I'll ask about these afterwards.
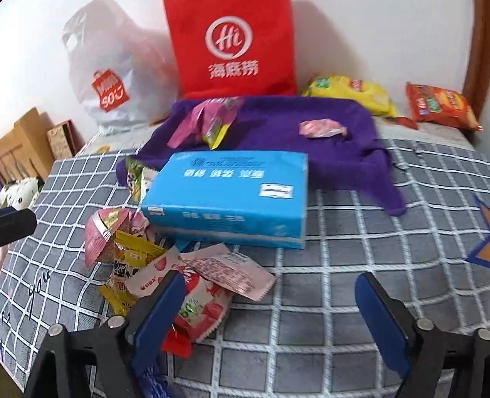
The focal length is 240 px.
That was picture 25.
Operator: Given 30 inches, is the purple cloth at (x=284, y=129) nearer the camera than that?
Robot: Yes.
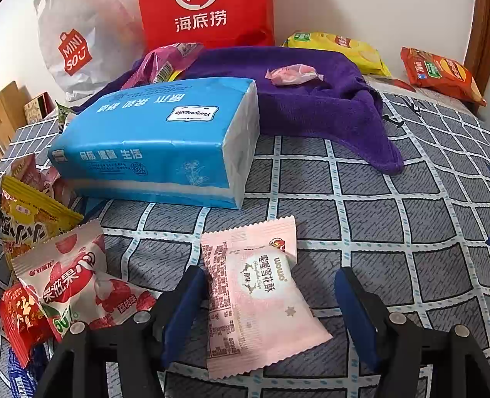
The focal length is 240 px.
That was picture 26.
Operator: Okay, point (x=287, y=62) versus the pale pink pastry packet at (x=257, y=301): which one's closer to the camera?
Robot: That would be the pale pink pastry packet at (x=257, y=301).
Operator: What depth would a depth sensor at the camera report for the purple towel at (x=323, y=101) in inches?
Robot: Approximately 6.6 inches.
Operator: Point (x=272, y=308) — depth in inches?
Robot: 3.6 inches, roughly.
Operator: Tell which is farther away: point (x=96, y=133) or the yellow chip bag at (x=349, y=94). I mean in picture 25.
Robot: Point (x=96, y=133), it's more distant.
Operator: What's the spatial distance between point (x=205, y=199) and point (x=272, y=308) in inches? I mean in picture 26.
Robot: Somewhere around 3.0 inches.
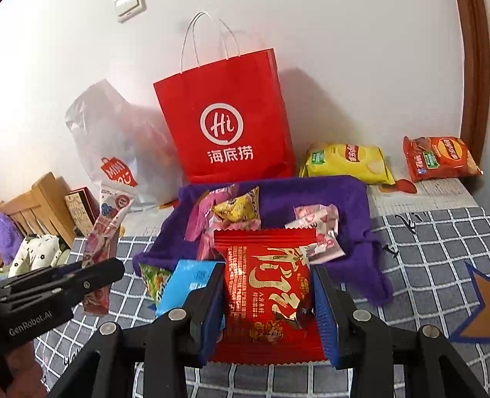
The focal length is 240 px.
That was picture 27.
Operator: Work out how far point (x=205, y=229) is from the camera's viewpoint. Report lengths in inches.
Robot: 14.5 inches from the camera.
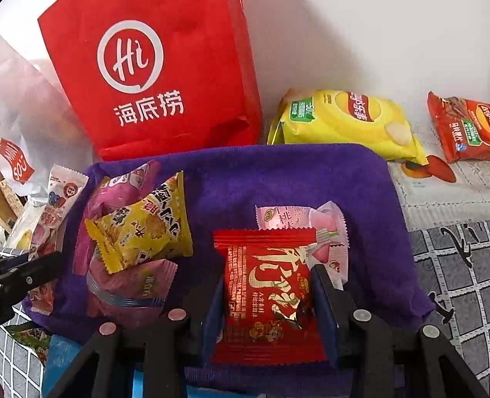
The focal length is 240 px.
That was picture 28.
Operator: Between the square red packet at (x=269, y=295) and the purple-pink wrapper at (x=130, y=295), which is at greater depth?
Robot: The purple-pink wrapper sits farther back.
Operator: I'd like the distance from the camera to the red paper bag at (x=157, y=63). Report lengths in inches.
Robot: 7.7 inches, roughly.
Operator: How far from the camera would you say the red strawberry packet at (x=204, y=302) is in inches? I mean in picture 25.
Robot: Approximately 6.4 inches.
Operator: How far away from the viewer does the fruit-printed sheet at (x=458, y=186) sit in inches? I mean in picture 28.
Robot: The fruit-printed sheet at (x=458, y=186) sits about 7.8 inches away.
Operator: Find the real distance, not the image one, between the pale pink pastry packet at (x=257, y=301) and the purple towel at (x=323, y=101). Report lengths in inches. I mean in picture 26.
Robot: Straight line: 5.9 inches.
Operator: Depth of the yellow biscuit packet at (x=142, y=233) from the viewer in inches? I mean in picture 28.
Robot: Maybe 5.4 inches.
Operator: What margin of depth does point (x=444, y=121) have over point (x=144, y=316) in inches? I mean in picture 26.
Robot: Estimated 5.5 inches.
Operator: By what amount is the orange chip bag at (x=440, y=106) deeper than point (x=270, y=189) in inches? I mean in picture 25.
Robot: Roughly 6.0 inches farther from the camera.
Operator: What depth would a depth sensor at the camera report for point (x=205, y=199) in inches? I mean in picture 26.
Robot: Around 5.6 inches.
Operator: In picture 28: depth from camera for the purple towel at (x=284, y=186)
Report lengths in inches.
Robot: Somewhere near 8.9 inches.
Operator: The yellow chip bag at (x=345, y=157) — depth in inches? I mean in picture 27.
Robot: 17.5 inches or so.
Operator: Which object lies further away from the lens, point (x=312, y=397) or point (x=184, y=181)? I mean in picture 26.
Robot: Probably point (x=184, y=181).
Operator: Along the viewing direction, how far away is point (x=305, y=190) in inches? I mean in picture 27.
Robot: It's roughly 16.8 inches from the lens.
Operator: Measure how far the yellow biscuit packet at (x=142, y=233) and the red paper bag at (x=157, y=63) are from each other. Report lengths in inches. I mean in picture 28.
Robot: About 6.5 inches apart.
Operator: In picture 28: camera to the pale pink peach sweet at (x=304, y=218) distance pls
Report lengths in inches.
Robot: 7.0 inches, roughly.
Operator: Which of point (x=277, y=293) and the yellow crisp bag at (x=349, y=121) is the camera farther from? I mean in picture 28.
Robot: The yellow crisp bag at (x=349, y=121) sits farther back.
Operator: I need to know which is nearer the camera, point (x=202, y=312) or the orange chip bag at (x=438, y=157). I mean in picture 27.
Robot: Closer: point (x=202, y=312)
